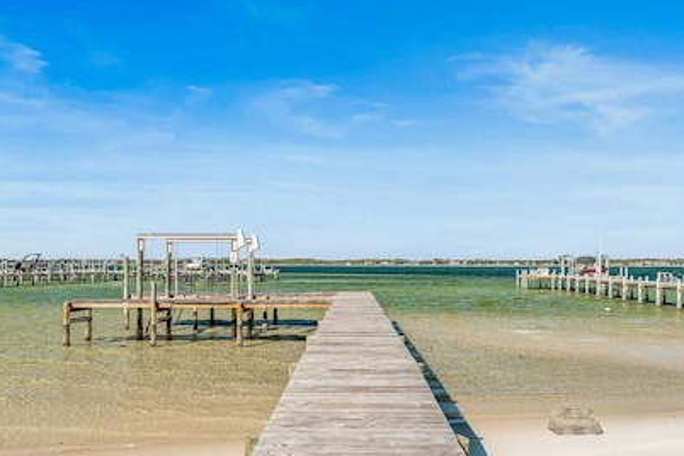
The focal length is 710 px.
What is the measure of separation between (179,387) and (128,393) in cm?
98

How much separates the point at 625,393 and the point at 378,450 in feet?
27.1

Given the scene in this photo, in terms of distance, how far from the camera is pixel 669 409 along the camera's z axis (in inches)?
421

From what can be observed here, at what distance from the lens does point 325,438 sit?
5.75 metres

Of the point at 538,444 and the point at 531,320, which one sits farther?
the point at 531,320

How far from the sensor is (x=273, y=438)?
5752mm

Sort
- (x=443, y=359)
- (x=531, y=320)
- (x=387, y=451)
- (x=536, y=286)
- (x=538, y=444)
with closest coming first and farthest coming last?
1. (x=387, y=451)
2. (x=538, y=444)
3. (x=443, y=359)
4. (x=531, y=320)
5. (x=536, y=286)

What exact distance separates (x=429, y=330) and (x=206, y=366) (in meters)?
9.36

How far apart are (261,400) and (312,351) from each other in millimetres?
1376

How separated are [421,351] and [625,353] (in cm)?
511

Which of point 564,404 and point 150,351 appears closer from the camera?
point 564,404

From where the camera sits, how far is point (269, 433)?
19.4ft

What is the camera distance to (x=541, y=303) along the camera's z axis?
38807 millimetres

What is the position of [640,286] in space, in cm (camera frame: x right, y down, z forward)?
(1679, 332, 3992)

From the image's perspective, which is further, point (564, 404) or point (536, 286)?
point (536, 286)

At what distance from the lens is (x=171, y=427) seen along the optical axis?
960cm

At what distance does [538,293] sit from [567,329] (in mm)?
27877

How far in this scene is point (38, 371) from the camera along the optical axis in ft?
48.3

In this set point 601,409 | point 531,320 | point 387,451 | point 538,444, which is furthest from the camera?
point 531,320

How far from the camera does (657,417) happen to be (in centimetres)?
1001

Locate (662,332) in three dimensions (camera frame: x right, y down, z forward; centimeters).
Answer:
(1049, 344, 2315)

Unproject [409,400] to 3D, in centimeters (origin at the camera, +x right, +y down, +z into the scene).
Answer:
(69, 178, 729)

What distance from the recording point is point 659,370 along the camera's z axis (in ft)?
48.6
